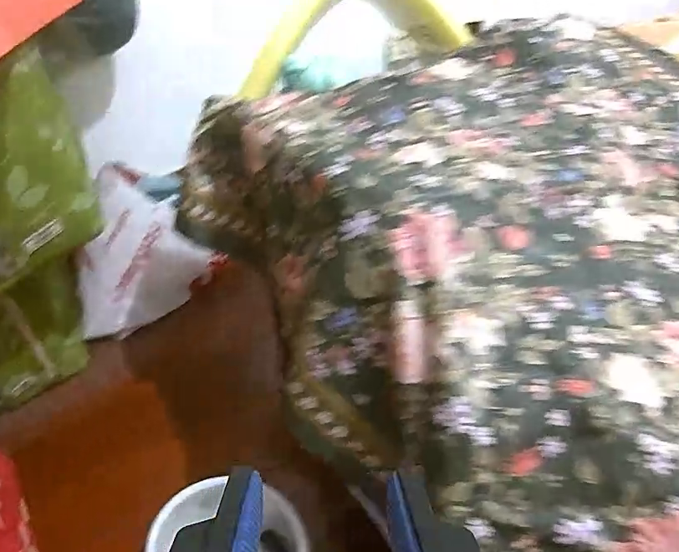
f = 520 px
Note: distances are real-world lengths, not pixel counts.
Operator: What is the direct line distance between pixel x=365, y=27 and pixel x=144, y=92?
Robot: ~52.2 centimeters
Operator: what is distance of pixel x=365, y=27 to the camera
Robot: ~112.3 centimeters
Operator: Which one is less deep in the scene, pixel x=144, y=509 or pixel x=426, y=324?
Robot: pixel x=426, y=324
